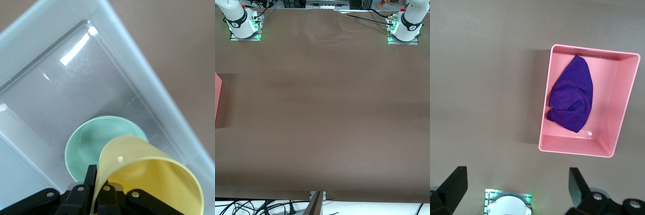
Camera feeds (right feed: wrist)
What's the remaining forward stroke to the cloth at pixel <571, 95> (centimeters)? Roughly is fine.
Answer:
40 cm.
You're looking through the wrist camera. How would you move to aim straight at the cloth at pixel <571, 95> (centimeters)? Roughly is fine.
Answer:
Right: 14 cm, up: 6 cm.
